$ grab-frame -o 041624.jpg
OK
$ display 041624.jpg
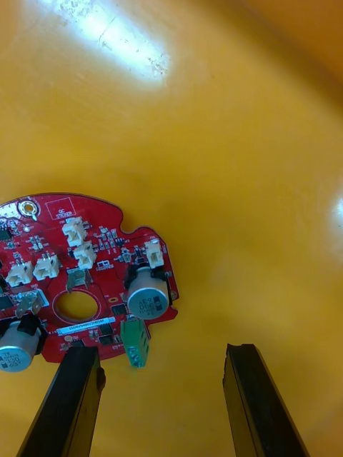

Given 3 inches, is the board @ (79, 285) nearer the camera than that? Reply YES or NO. NO
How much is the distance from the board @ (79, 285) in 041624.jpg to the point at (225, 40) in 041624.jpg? 4.5 inches
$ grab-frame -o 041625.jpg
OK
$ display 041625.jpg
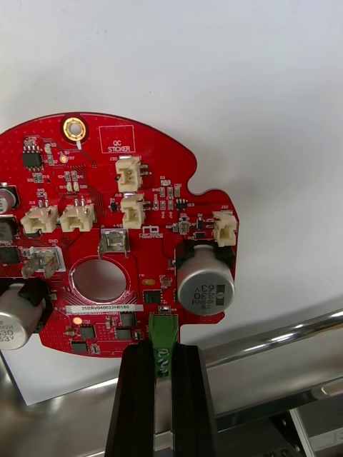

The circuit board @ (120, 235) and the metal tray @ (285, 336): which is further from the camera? The metal tray
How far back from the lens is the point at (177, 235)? 3.9 inches
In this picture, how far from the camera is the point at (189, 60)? 3.7 inches
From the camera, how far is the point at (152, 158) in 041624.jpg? 4.5 inches
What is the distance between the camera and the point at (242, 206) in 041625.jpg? 4.6 inches
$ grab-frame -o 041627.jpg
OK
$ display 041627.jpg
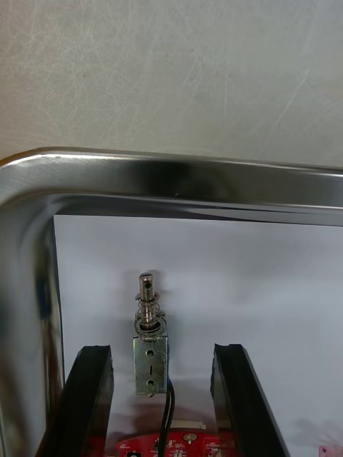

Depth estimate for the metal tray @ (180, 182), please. 3.0 inches
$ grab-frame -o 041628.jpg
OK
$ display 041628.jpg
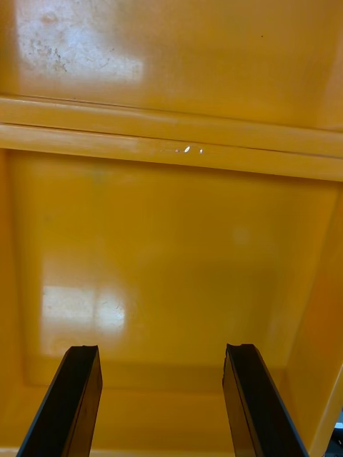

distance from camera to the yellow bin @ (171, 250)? 10.7 inches
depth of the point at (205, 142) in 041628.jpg 7.1 inches
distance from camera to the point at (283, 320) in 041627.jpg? 5.0 inches
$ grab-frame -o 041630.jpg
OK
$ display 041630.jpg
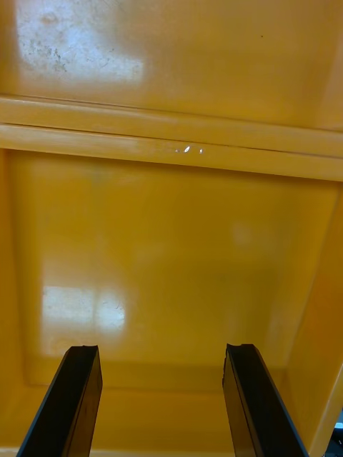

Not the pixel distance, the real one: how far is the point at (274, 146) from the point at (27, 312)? 11.0 inches
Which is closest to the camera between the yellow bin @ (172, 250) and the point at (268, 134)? The point at (268, 134)
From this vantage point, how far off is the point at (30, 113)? 6.7 inches
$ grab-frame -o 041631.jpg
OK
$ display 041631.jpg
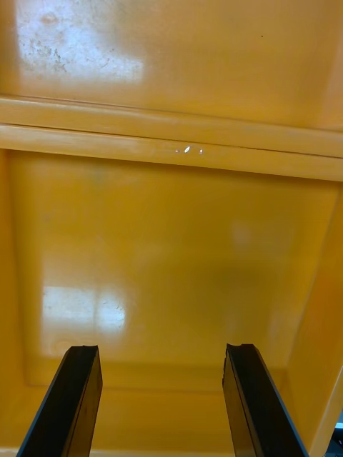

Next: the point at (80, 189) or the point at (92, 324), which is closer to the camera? The point at (80, 189)
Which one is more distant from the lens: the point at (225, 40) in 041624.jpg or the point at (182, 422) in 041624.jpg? The point at (182, 422) in 041624.jpg
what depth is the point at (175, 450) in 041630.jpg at 10.7 inches
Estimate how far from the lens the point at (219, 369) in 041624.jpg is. 5.9 inches
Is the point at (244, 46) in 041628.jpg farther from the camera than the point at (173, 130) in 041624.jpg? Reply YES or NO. YES
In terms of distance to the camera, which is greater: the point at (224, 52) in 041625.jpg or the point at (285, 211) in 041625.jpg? The point at (285, 211) in 041625.jpg
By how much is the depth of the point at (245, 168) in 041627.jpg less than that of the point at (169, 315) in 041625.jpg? 1.4 inches
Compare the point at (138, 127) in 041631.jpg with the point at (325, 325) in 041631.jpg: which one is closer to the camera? The point at (138, 127) in 041631.jpg
